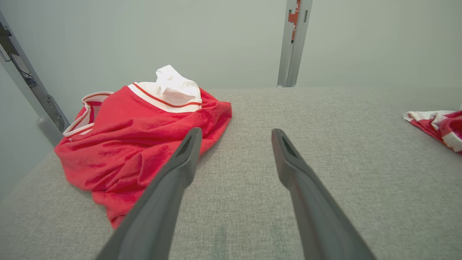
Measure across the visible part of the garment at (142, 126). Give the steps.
Real size ≈ 16.2 cm
Opposite edges: (74, 184), (184, 91)
Size in pixels = √((184 - 74)² + (184 - 91)²) = 144 px
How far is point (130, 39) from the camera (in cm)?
60.2
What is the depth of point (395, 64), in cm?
65.5
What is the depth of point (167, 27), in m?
0.585
